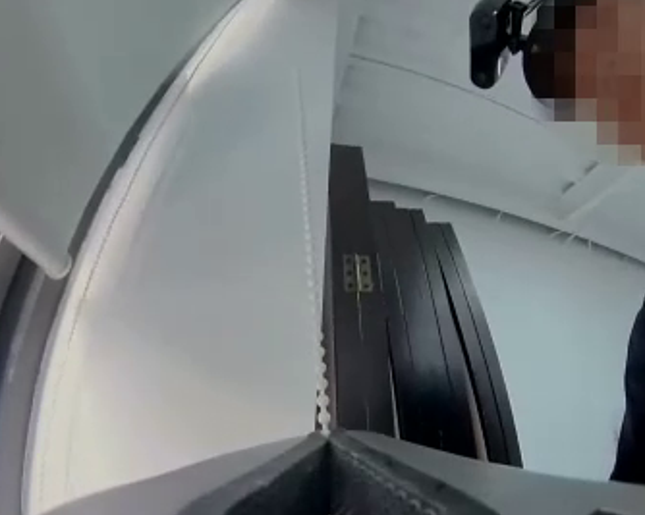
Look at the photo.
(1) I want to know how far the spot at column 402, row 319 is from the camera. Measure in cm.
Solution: approx. 46.0 cm
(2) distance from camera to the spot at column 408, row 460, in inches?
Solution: approx. 3.1 in
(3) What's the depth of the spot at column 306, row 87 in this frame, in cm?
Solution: approx. 44.4 cm
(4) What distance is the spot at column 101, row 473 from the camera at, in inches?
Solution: approx. 6.1 in
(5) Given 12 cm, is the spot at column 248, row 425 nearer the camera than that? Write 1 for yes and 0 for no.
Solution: 0
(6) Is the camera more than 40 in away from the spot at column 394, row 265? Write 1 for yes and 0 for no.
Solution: 0
